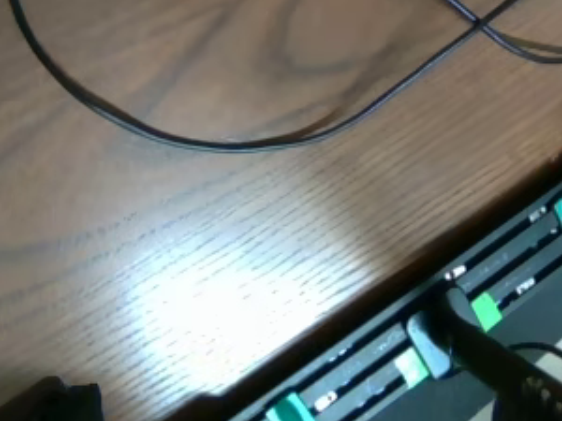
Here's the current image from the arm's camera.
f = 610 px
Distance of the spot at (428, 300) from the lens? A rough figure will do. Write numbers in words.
Thirty-nine centimetres.
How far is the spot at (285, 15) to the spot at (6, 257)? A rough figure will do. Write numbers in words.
Twenty-one centimetres.
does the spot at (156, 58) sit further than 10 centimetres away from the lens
Yes.
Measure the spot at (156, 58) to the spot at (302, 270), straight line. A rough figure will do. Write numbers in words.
Sixteen centimetres.
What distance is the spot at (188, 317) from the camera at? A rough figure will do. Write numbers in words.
Thirty-seven centimetres.
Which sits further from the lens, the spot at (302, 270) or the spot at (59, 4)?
The spot at (302, 270).
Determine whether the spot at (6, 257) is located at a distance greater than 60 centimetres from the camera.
No.
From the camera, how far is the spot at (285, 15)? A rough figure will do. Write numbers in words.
Thirty-six centimetres.
